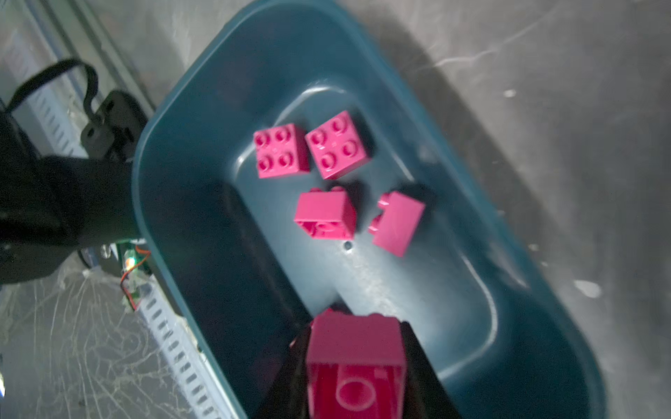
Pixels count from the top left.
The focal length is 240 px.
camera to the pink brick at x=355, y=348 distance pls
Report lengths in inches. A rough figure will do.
Roughly 3 in from the viewpoint.
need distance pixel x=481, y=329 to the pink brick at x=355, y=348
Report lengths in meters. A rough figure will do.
approx 0.13 m
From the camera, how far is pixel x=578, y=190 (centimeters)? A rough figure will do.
Somewhere near 14 cm.
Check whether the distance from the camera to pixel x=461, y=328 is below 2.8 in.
no
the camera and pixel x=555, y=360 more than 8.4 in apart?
no
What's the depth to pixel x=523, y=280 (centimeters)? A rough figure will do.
10 cm, roughly.
